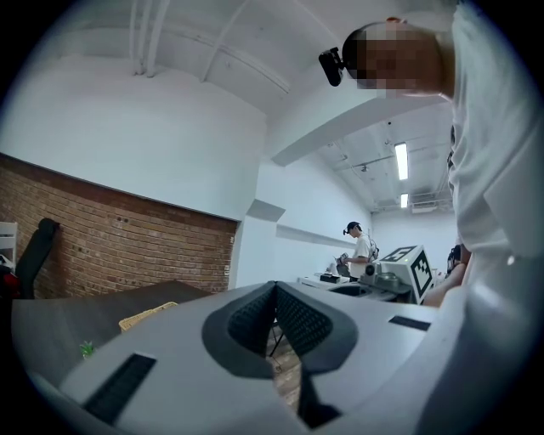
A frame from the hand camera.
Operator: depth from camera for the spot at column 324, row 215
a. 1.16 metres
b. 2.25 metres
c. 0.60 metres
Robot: b
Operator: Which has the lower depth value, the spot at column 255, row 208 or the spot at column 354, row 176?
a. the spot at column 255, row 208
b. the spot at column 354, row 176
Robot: a
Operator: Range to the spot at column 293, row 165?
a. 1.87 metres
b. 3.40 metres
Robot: a
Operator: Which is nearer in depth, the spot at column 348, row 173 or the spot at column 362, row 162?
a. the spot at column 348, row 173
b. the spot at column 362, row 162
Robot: b
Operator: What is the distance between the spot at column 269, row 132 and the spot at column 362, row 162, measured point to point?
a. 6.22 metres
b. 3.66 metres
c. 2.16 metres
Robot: c
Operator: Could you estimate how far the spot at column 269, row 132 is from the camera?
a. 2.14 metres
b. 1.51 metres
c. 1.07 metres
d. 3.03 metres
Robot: b
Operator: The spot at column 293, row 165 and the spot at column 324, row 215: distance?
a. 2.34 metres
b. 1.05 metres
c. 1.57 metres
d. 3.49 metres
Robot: b
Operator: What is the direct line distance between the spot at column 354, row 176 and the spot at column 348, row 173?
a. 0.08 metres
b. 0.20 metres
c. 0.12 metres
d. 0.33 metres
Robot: b
